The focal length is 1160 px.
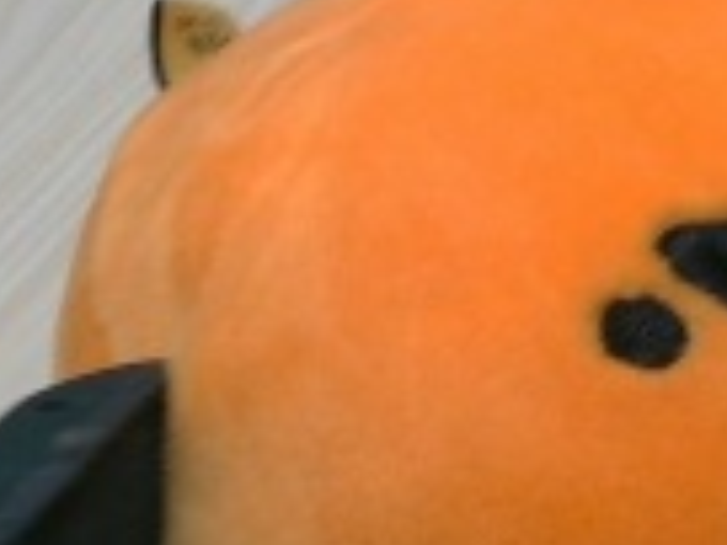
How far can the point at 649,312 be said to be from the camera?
0.077m

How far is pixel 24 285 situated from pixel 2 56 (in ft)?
0.309

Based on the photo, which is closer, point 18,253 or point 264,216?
point 264,216

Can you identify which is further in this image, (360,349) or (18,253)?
(18,253)

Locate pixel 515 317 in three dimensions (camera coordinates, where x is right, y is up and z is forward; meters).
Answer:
(0.010, -0.003, 0.077)

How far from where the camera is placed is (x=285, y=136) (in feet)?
0.294

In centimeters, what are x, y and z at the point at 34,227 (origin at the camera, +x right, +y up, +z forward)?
(-6.9, 0.9, 26.4)

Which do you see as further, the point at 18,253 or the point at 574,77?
the point at 18,253

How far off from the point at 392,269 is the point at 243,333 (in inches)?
0.46

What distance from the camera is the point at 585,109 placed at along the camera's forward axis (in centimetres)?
8.5

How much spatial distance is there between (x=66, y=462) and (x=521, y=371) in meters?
0.029

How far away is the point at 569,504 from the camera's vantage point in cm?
7.2

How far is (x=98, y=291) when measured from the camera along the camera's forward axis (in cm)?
9.6

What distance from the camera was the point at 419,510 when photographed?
7.3 centimetres

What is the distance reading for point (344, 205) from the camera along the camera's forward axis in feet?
0.274

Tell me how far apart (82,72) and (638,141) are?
24.4 centimetres

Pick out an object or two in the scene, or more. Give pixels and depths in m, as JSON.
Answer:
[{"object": "plush", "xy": [606, 510], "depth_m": 0.071}]

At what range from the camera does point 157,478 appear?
0.083 m
